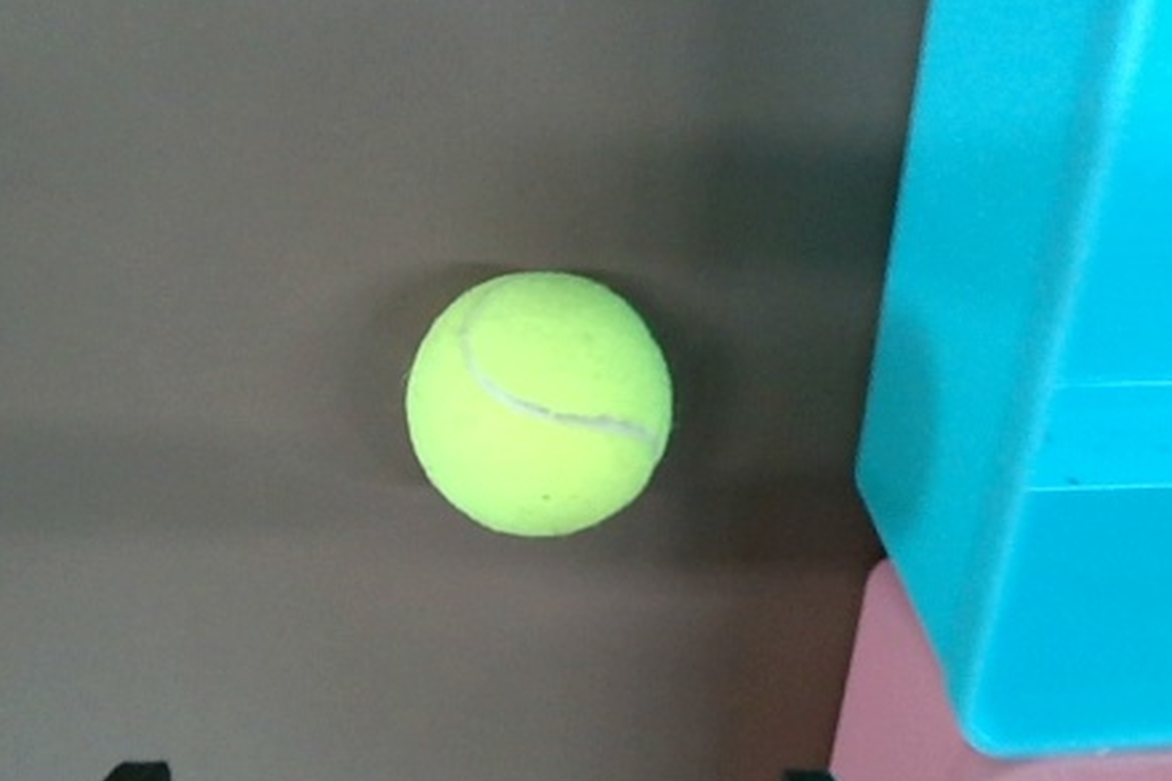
### Across, is the yellow-green tennis ball @ (539, 403) bigger than 43mm?
Yes.

### how far away is the blue bin @ (1133, 307) from the camera in this shot
307mm.

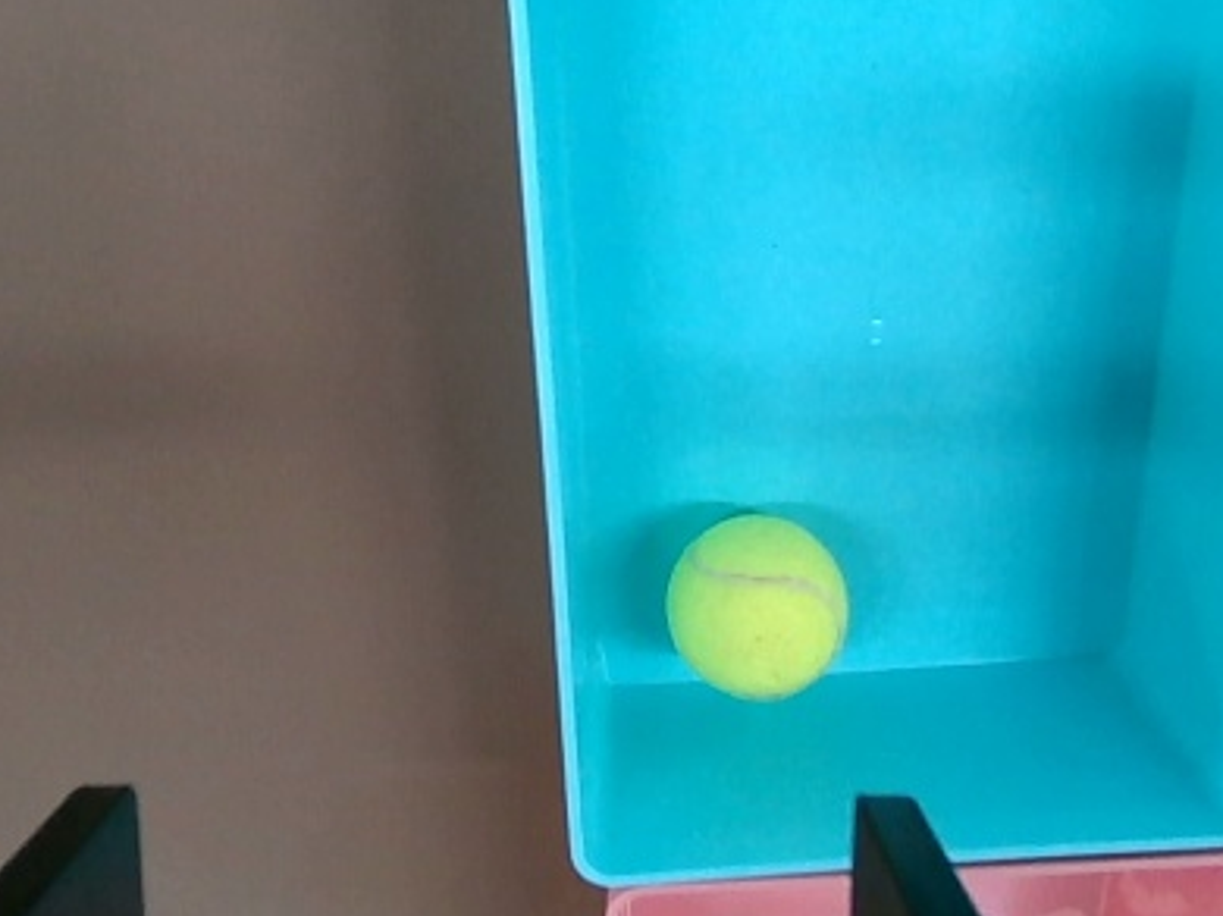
### Across, is the ball @ (760, 607) bigger than 30mm?
Yes.

### how far away is the ball @ (760, 607) from the camera in this shot
417mm.

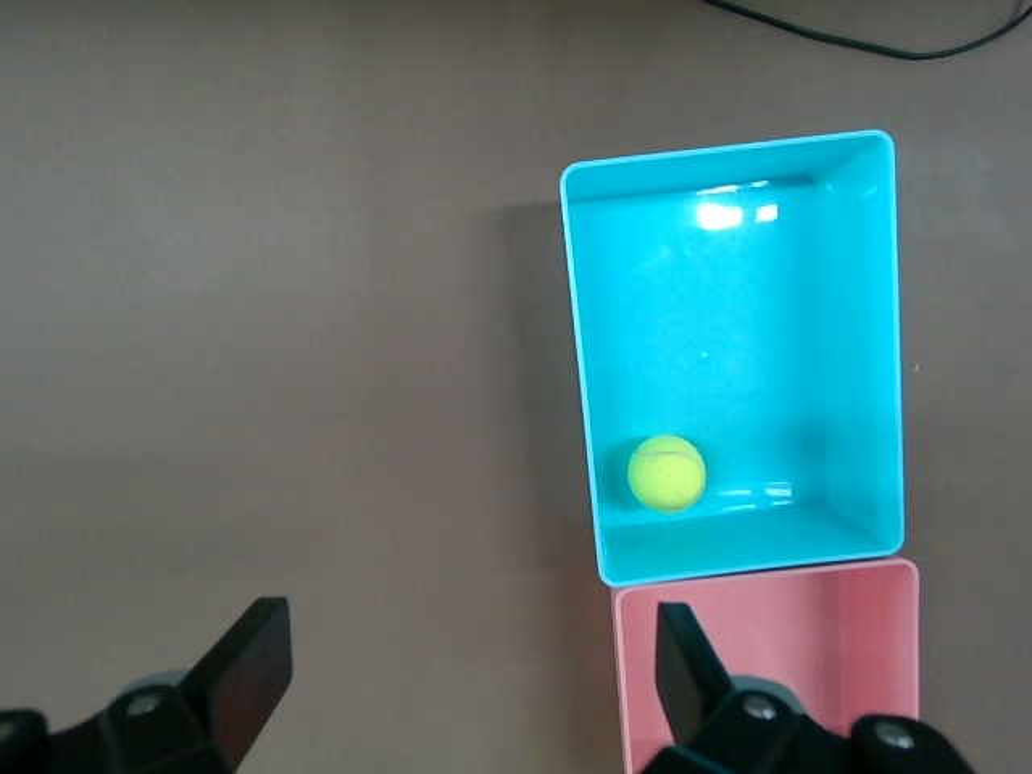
### how far away is the ball @ (668, 473) from the camera in this shot
510mm.

